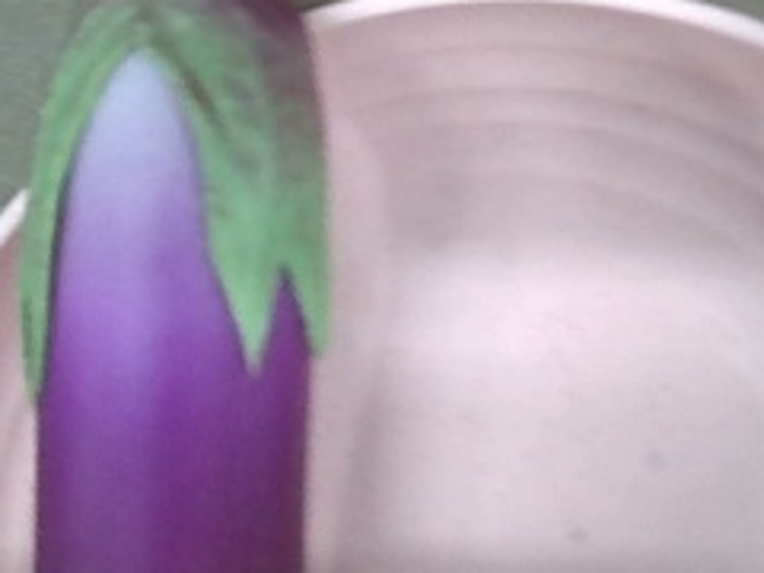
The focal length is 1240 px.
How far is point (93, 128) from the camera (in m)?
0.13
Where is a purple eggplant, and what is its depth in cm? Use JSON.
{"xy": [173, 237], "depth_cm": 13.3}
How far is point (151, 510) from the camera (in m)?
0.14
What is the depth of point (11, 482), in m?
0.20
